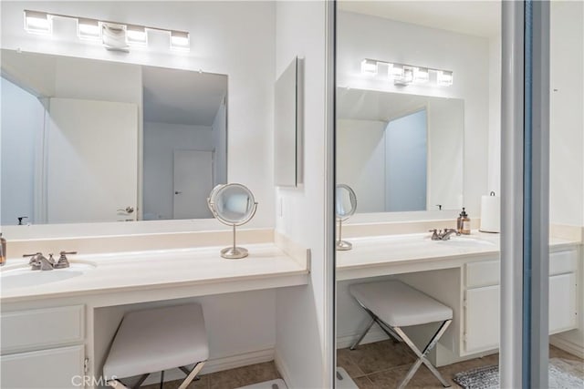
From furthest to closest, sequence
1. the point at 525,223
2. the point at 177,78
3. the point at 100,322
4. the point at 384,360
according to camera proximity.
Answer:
the point at 177,78
the point at 100,322
the point at 384,360
the point at 525,223

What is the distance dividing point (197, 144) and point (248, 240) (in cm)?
74

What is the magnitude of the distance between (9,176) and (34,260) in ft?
1.66

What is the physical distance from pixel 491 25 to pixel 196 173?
169 cm

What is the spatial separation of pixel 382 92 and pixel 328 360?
114 cm

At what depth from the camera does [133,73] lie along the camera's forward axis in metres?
1.77

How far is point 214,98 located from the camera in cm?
195

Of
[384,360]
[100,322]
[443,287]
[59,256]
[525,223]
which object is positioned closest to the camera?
[525,223]

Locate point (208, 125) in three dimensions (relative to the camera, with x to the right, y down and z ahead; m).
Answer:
(-0.58, -0.48, 1.95)

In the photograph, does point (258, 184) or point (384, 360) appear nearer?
point (384, 360)

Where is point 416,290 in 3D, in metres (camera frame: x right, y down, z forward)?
(0.41, 0.32, 0.94)

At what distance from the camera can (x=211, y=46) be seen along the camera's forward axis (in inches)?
75.0

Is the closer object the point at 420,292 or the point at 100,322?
the point at 420,292

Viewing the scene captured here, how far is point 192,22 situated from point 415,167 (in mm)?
1758

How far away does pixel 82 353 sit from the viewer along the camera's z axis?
1.16 meters

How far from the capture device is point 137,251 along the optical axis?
5.74ft

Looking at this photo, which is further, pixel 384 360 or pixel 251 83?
pixel 251 83

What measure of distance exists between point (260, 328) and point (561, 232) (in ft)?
6.13

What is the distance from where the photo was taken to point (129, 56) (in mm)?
1763

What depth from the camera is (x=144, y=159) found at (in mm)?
1805

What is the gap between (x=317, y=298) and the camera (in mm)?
1338

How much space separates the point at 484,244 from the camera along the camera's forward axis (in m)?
0.65

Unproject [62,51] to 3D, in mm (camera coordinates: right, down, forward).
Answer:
(-1345, -839, 1651)
